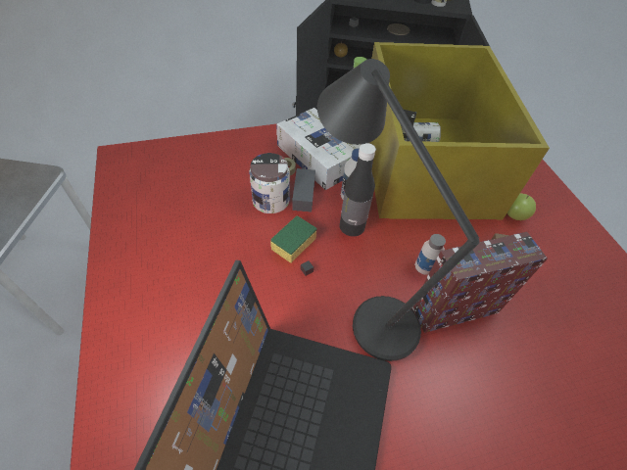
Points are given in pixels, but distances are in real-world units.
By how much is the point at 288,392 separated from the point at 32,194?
112.9 cm

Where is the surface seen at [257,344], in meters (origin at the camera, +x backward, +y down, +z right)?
(-0.695, 0.190, -0.098)

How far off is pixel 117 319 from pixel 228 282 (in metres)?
0.33

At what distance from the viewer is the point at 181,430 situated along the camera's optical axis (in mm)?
491

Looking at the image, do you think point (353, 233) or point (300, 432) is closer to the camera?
point (300, 432)

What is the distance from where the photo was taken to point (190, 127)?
88.53 inches

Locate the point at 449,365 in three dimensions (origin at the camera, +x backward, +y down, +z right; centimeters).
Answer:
(-73.5, 24.1, 25.0)

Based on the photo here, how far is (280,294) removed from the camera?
810mm

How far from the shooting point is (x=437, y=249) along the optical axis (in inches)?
31.18

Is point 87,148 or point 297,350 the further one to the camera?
point 87,148

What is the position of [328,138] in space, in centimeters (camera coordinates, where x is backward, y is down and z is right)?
(-100.5, -24.2, 3.8)

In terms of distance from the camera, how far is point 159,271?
0.83m

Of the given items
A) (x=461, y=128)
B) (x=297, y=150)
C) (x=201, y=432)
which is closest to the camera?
(x=201, y=432)

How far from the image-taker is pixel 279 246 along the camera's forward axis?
838 millimetres

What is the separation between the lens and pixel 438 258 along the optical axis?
2.175ft

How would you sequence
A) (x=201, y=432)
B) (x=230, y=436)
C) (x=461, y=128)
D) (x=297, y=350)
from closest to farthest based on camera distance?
1. (x=201, y=432)
2. (x=230, y=436)
3. (x=297, y=350)
4. (x=461, y=128)

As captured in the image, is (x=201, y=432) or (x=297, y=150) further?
(x=297, y=150)

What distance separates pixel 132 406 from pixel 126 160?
0.62 m

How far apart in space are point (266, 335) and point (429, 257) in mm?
357

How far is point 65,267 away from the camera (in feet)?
5.44

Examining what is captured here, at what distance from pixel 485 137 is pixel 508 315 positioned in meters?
0.47

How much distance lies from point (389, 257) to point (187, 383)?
52.2 centimetres

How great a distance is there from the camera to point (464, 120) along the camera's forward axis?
114.8cm
